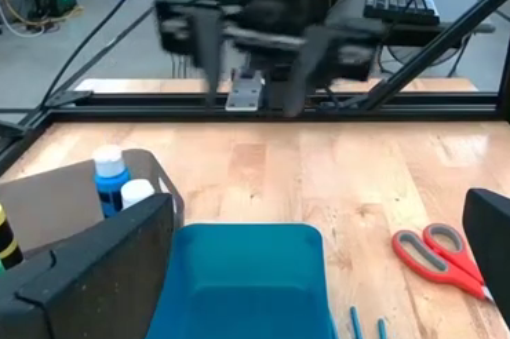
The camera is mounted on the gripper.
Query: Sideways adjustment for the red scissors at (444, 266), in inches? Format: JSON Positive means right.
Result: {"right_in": 5.9}
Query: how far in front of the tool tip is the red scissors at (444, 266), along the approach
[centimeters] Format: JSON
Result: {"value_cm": 25.7}
